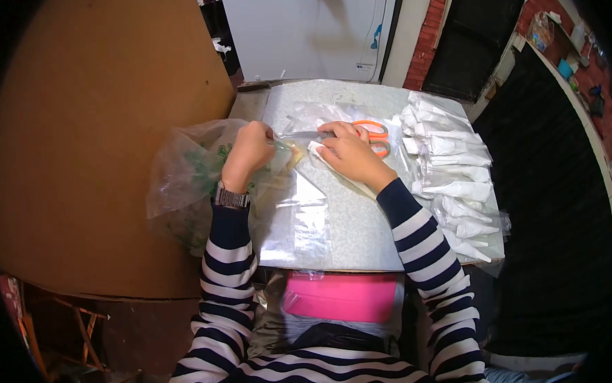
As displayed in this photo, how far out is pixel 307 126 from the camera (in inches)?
15.73

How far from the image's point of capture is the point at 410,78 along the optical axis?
87.7 centimetres

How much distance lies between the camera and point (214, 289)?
26.1cm

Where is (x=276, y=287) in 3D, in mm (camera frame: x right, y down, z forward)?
(-67, 219, 445)

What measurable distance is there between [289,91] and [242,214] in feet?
1.113

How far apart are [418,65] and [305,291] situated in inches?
42.38

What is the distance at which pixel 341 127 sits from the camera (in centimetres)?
35.0

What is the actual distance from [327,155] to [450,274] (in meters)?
0.272

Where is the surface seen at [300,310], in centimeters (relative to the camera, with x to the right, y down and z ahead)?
(-1.1, 25.5, 40.3)

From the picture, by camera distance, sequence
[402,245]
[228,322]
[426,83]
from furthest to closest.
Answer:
[426,83], [402,245], [228,322]

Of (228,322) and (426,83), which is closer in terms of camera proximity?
(228,322)

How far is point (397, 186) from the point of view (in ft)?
0.929

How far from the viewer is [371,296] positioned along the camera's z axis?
0.402 m

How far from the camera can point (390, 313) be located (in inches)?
15.57

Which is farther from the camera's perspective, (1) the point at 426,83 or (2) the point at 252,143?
(1) the point at 426,83

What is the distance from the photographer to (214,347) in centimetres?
18.3

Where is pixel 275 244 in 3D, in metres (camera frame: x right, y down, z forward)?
(-0.049, 0.084, 0.329)

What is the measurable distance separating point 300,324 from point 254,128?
1.308 ft

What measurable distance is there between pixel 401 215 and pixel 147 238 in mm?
355

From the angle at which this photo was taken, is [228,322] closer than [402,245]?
Yes

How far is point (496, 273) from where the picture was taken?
266 mm

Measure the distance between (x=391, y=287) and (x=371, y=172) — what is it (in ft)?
0.927

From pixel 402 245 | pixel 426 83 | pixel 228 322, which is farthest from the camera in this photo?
pixel 426 83
